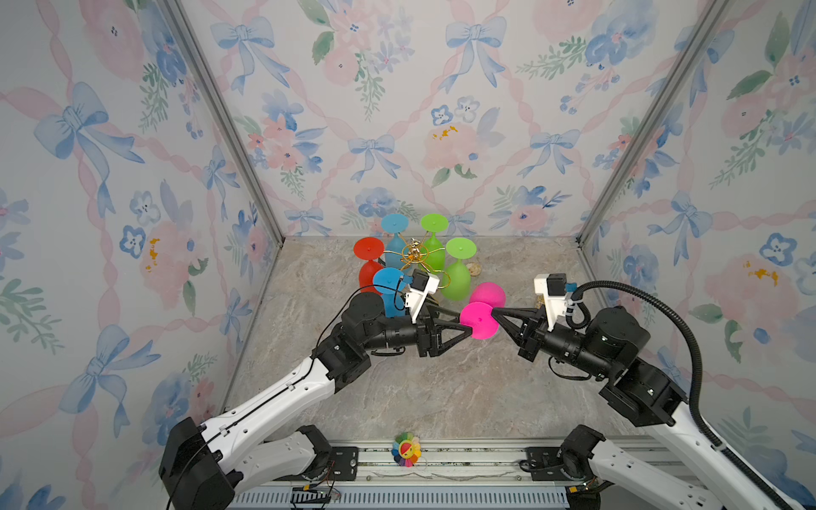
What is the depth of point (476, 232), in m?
1.26
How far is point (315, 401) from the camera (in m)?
0.49
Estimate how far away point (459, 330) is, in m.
0.58
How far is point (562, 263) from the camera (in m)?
1.17
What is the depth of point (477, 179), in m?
1.08
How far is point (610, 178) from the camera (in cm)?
105.9
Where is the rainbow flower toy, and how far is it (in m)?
(406, 449), 0.768 m
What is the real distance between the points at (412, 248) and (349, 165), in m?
0.44
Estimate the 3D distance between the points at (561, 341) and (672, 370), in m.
0.56
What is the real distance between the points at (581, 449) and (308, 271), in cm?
94.0
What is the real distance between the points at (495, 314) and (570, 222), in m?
0.81
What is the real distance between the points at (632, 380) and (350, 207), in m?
0.97
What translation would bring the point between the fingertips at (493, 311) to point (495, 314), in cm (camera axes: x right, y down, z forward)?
0.3, 0.4, -0.6
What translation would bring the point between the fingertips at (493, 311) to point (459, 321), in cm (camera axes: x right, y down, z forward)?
-5.9, 2.2, 3.0
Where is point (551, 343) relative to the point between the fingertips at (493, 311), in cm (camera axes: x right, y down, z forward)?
8.0, 4.5, -6.9
